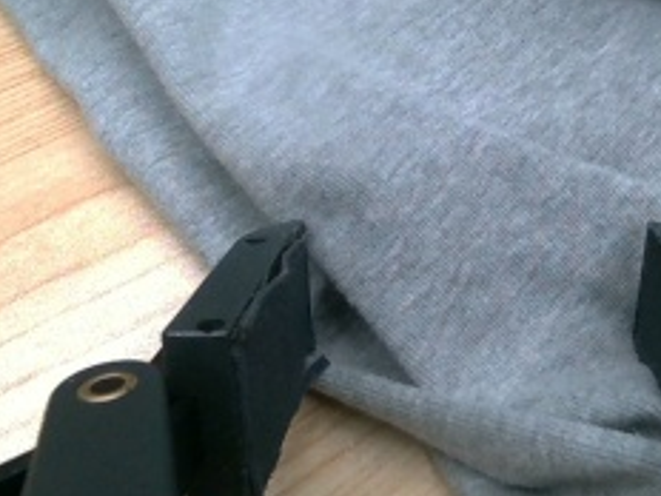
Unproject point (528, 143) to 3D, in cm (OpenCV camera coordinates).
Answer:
(3.2, -1.7, 9.6)

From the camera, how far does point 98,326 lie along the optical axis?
0.115m

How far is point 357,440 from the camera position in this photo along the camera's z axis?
0.325 feet

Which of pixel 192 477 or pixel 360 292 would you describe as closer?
pixel 192 477

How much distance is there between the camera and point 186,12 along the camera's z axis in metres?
0.113

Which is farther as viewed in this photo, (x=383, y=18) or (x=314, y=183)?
(x=383, y=18)

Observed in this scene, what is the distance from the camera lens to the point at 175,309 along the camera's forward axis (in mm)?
115

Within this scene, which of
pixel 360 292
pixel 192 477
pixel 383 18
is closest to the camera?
pixel 192 477

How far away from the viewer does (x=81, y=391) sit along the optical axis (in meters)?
0.067

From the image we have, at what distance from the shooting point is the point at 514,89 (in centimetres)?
10.6

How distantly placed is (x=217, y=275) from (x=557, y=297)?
0.159 feet

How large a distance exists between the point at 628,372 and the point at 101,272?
0.092m

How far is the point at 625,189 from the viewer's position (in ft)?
0.299

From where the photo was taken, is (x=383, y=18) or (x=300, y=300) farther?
(x=383, y=18)

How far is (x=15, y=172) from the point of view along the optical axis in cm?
13.1

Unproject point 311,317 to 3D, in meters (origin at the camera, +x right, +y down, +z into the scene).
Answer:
(-0.002, 0.011, 0.096)

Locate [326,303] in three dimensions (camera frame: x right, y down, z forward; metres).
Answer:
(0.000, 0.008, 0.096)

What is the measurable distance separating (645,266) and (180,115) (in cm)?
8.0

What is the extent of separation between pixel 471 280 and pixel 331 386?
0.025 m

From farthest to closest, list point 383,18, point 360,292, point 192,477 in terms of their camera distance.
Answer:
1. point 383,18
2. point 360,292
3. point 192,477

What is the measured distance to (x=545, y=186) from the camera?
93 mm

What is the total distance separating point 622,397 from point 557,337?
0.040ft

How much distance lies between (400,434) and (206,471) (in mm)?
35
